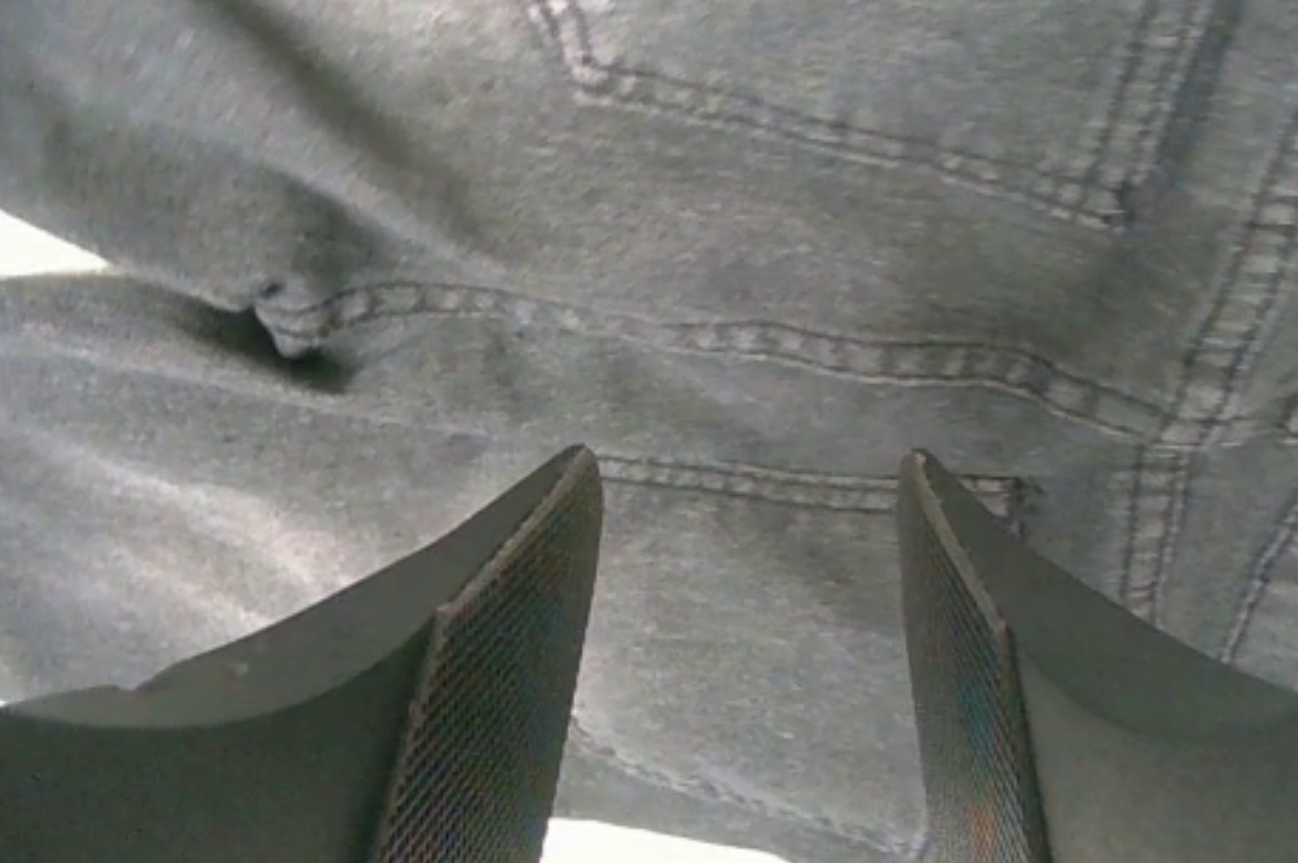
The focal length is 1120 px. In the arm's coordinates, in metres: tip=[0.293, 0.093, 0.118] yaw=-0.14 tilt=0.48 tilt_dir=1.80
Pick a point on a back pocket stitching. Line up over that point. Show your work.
Back pocket stitching: pixel (791, 129)
Going straight down, the gripper lands at: (854, 220)
Gap right in the image ~ -0.015 m
Gap up in the image ~ 0.019 m
Image right, in the arm's axes = (cos(yaw), sin(yaw)) = (cos(-0.14), sin(-0.14)) = (0.990, -0.140)
Image up, in the arm's axes = (-sin(yaw), cos(yaw)) = (0.140, 0.990)
Move = gap right * image right + gap up * image up = -0.015 * (0.990, -0.140) + 0.019 * (0.140, 0.990) = (-0.012, 0.021) m
Target = tip + move = (0.293, 0.093) + (-0.012, 0.021) = (0.281, 0.114) m
Distance to move = sqrt((-0.012)**2 + 0.021**2) = 0.024 m
Lined up to begin with (within 0.02 m)? 0.024 >= 0.02, so no
